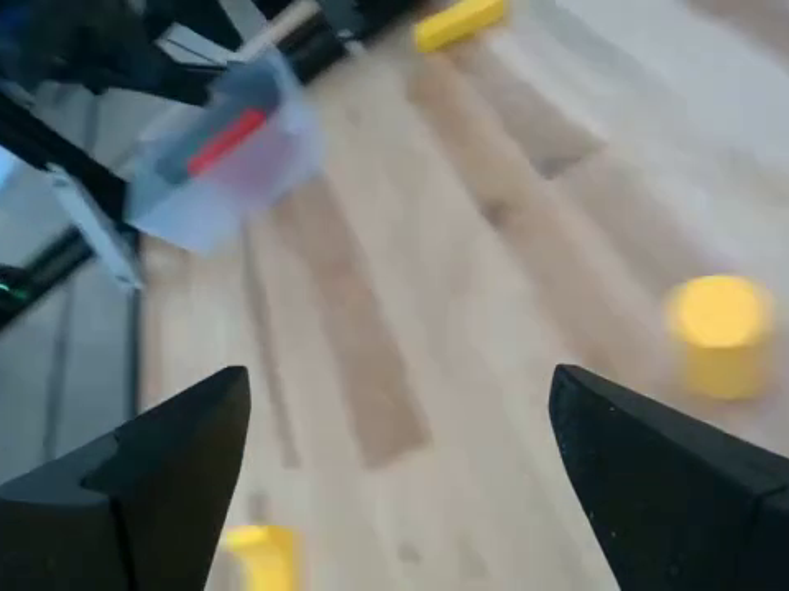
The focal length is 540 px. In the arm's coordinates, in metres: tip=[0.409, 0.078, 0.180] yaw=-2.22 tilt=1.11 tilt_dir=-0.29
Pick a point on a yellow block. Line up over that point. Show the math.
Yellow block: at (719, 309)
Going straight down, the gripper lands at: (618, 547)
Error right in the picture: about 0.067 m
Error up in the picture: about 0.064 m
Picture right, in the arm's axes = (cos(yaw), sin(yaw)) = (cos(-2.22), sin(-2.22)) = (-0.605, -0.797)
Picture up, in the arm's axes = (-sin(yaw), cos(yaw)) = (0.797, -0.605)
Move = error right * picture right + error up * picture up = 0.067 * (-0.605, -0.797) + 0.064 * (0.797, -0.605) = (0.010, -0.092) m
Target = tip + move = (0.409, 0.078) + (0.010, -0.092) = (0.419, -0.014) m
Distance to move = sqrt(0.010^2 + (-0.092)^2) = 0.093 m
Lined up before moving (within 0.02 m)? 0.093 >= 0.02, so no
